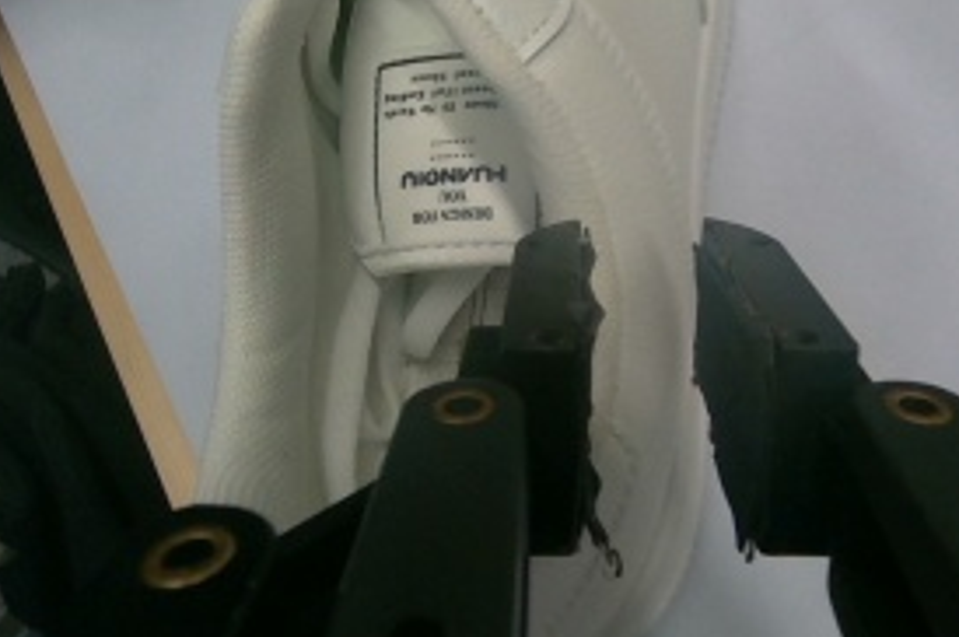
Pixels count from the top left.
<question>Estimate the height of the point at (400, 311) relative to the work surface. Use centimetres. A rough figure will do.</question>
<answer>5 centimeters</answer>
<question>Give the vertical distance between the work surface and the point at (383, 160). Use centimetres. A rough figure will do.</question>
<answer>6 centimeters</answer>
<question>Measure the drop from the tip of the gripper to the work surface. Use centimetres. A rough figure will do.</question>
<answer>9 centimeters</answer>
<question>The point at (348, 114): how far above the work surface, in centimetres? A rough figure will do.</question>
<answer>7 centimeters</answer>
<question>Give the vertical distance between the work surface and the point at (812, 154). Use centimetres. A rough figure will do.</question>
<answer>0 centimeters</answer>
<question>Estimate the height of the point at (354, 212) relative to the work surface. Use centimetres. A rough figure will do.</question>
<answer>6 centimeters</answer>
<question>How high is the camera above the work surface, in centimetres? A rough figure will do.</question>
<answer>20 centimeters</answer>
